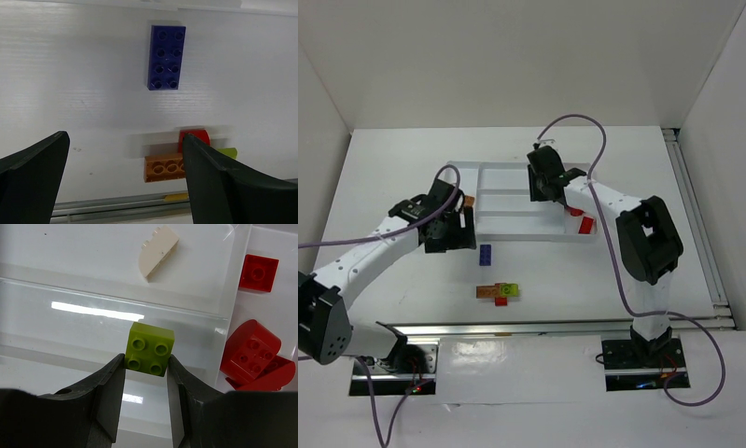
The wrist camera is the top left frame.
Tell me how far the end effector's fingertips are from the blue-purple lego at x=166, y=57. Report lengths in millimeters. No need to be exact.
=> 108mm
Is the orange-brown lego at x=166, y=167 located on the left relative to the gripper in this image?
=> No
Would the orange-brown lego at x=166, y=167 remain out ahead of the end effector after it moves 50mm forward?
=> No
